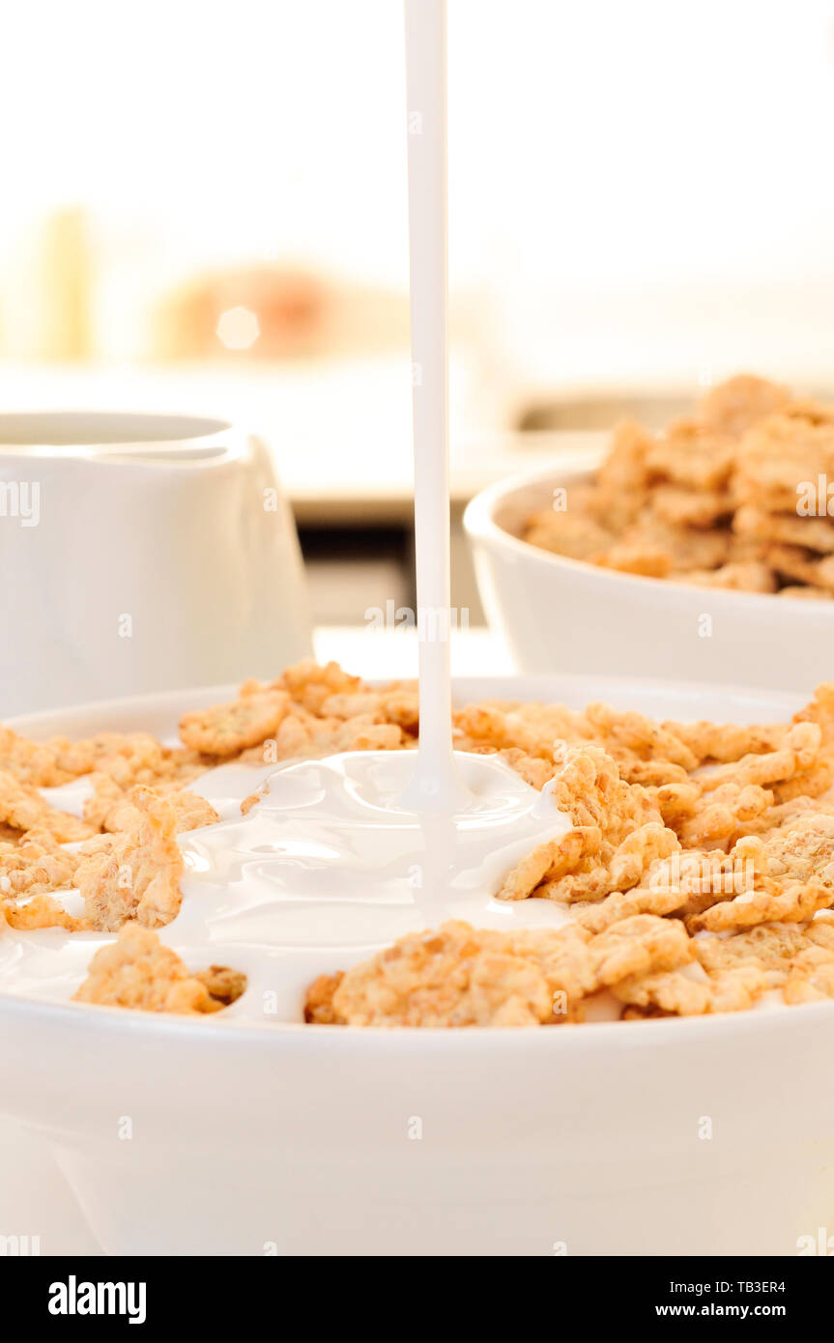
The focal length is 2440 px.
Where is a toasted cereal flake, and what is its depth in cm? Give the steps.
Position in the image: (493, 975)
Opposite edges: (307, 1002), (689, 946)
Size in the image = √((689 - 307)² + (1002 - 946)²) = 386 px
Real size ≈ 5.0 cm
Depth = focal length × real size / size in the image = 2440 × 5.0 / 386 = 31.6 cm
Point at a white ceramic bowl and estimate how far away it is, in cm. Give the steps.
Position in the image: (630, 609)
Opposite edges: (474, 555), (831, 673)
Size in the image = √((831 - 474)² + (673 - 555)²) = 376 px
Real size ≈ 7.3 cm
Depth = focal length × real size / size in the image = 2440 × 7.3 / 376 = 47.4 cm
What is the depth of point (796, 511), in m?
0.489
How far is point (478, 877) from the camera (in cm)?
34.1
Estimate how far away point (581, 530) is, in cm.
53.2
